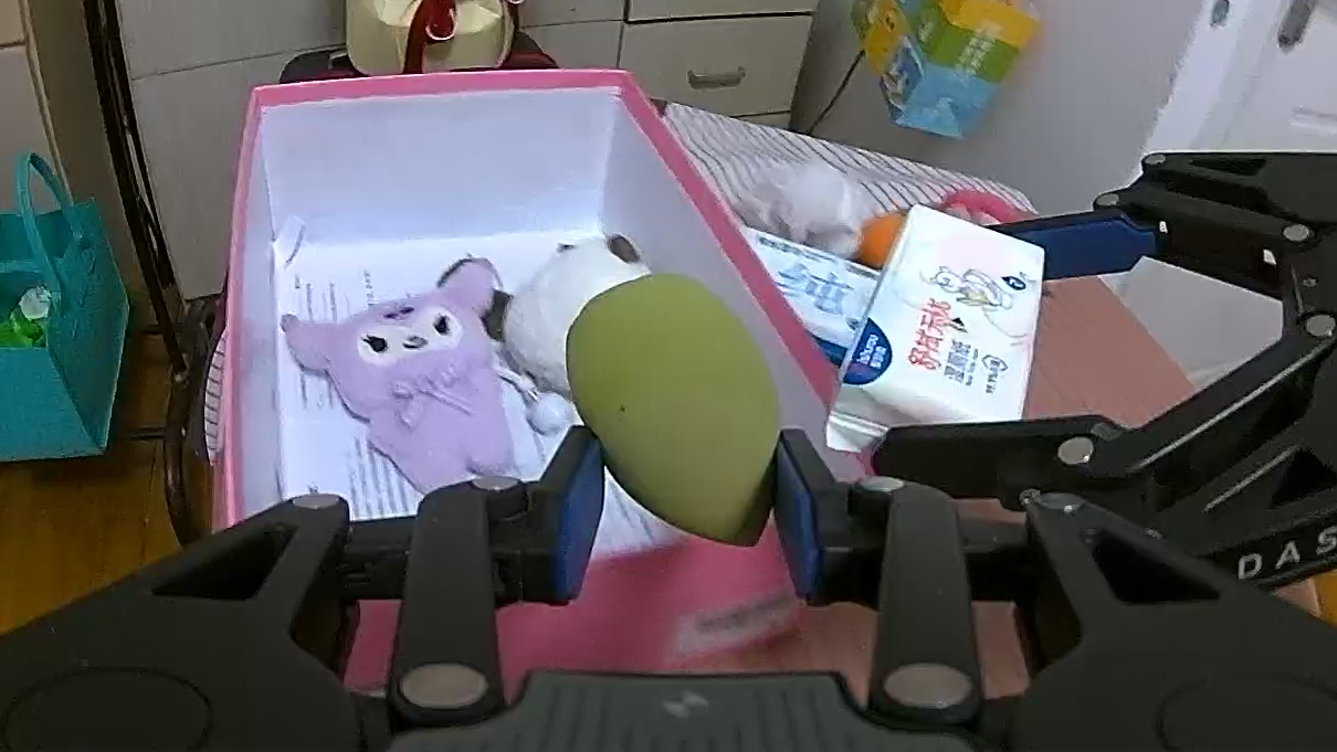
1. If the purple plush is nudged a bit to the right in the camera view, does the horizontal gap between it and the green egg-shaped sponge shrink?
Yes
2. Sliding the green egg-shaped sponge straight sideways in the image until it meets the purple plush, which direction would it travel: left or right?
Left
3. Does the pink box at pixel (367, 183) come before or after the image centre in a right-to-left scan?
After
